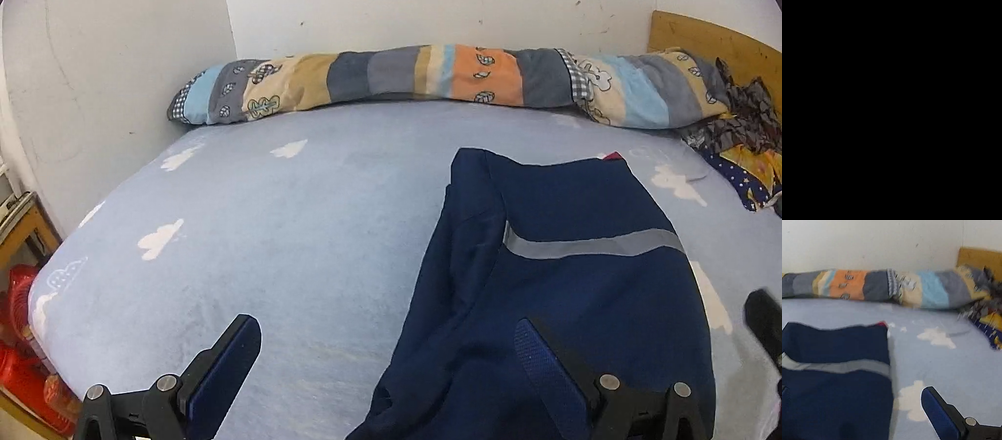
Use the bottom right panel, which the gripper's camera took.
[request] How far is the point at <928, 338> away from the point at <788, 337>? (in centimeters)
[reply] My estimate is 38.8 centimeters.
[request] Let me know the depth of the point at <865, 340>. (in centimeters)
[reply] 32.6 centimeters from the camera.
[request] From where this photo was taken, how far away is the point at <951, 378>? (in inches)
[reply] The depth is 12.9 inches.
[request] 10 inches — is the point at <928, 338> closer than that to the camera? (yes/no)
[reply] No.
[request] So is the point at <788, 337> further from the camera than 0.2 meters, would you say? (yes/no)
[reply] Yes.
